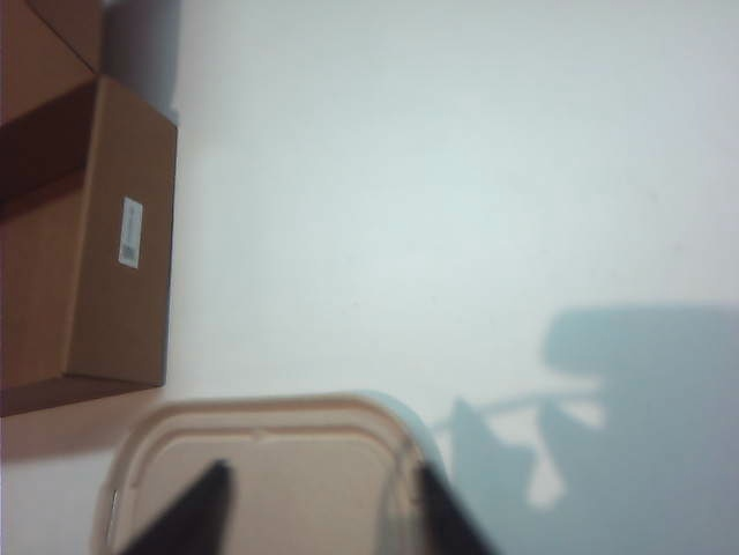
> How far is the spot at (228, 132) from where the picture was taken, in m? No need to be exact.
Around 0.36 m.
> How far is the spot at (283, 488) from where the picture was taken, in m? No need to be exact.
Around 0.26 m.
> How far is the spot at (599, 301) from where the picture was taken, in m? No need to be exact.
Around 0.22 m.
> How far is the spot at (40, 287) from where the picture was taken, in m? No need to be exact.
Around 0.40 m.
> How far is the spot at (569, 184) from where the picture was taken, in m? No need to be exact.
Around 0.24 m.
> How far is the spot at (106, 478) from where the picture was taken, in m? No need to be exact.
Around 0.32 m.
